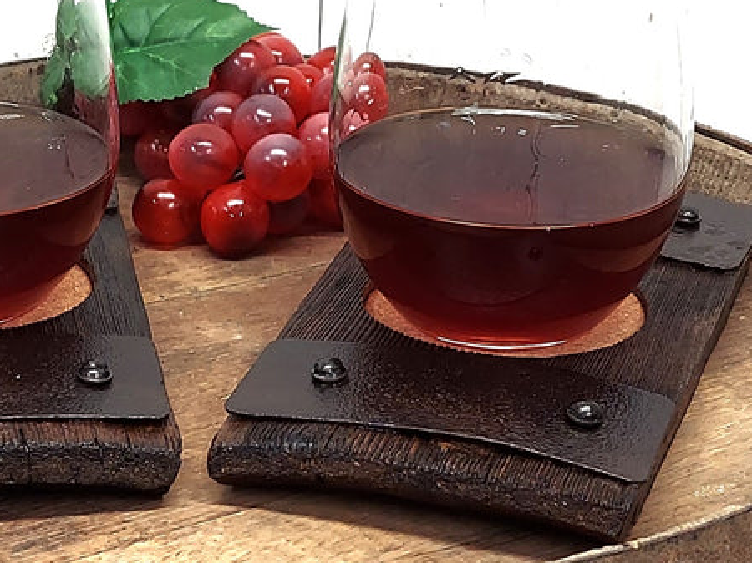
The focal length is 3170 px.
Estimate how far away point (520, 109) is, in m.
0.802
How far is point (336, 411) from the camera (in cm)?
76.4
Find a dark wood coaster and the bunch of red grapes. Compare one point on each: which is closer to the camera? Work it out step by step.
Dark wood coaster: pixel (490, 401), depth ≈ 76.9 cm
Bunch of red grapes: pixel (246, 147), depth ≈ 90.1 cm
Compare the depths: 76.9 < 90.1
Closer to the camera: dark wood coaster
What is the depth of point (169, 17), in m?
0.936
